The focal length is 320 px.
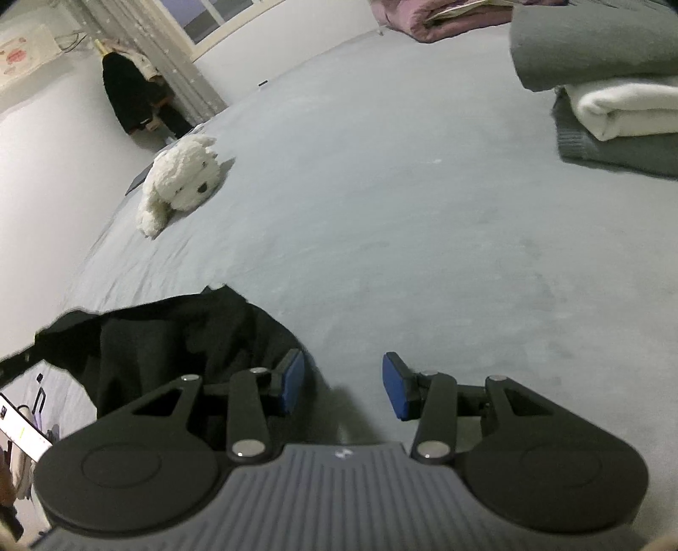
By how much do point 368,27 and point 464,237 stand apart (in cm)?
223.8

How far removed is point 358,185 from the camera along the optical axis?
0.299m

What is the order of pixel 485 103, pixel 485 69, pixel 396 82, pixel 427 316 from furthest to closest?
pixel 396 82 → pixel 485 69 → pixel 485 103 → pixel 427 316

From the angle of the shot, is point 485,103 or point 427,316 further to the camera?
point 485,103

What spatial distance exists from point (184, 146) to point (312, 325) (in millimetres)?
452

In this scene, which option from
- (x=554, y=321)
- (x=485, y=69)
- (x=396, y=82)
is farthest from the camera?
(x=396, y=82)

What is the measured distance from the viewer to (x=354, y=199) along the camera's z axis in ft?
0.943

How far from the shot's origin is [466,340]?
160mm

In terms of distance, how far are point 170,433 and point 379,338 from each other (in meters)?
0.144

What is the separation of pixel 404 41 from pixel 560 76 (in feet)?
2.223

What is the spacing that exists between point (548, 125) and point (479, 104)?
9.6 cm

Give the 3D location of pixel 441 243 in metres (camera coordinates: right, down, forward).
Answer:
(0.068, -0.027, 0.208)

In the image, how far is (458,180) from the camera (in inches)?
9.33

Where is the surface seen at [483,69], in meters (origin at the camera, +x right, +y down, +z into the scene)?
(0.204, -0.306, 0.345)

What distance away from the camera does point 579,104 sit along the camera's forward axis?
150 millimetres

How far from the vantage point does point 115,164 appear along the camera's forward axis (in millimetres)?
1711

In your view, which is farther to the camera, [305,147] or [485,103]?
[305,147]

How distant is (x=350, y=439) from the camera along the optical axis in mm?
156

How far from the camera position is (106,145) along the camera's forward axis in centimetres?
163.8

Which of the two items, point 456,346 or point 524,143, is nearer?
point 456,346

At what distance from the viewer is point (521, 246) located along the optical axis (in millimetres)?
176

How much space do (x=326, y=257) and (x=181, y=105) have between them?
2.509m

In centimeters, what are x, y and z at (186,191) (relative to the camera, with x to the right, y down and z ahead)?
(-27.7, -16.1, 49.7)
